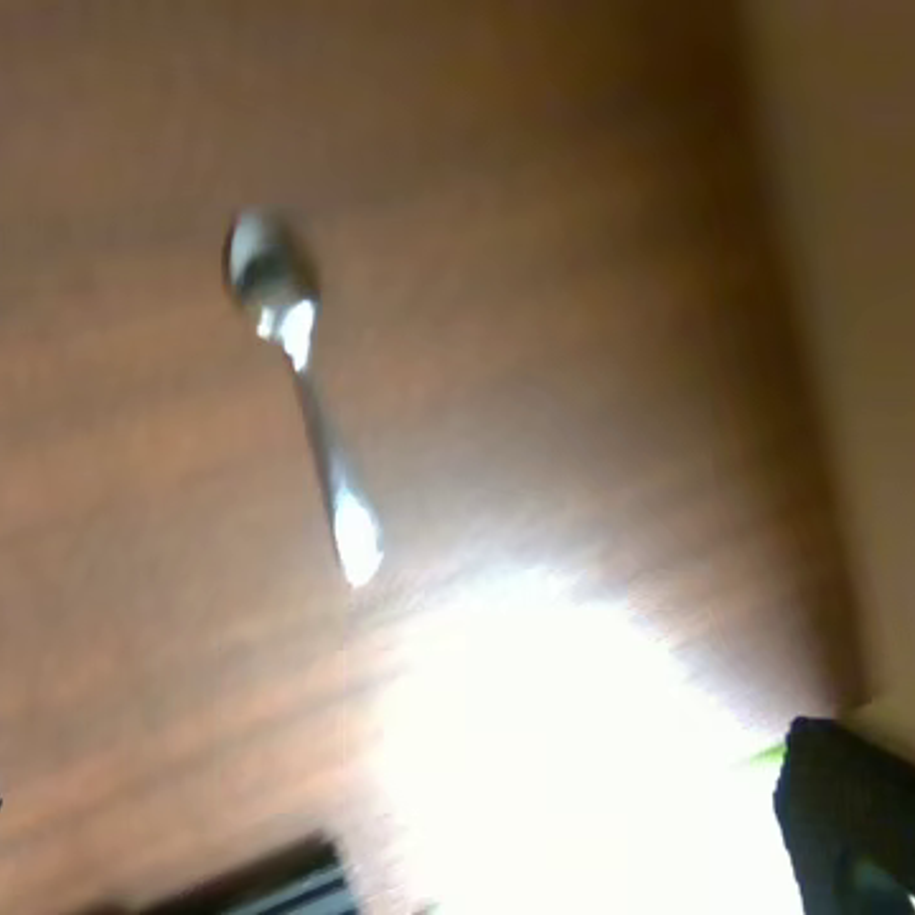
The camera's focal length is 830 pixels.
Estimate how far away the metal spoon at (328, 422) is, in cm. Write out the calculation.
Physical size ≈ 18.4 cm
Edge pixels: (245, 215), (380, 552)
Size in pixels = √((380 - 245)² + (552 - 215)²) = 363 px
Depth = focal length × physical size / size in pixels = 830 × 18.4 / 363 = 42.1 cm
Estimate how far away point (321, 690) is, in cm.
43.7
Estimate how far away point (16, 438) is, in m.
0.39
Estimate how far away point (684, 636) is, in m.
0.48
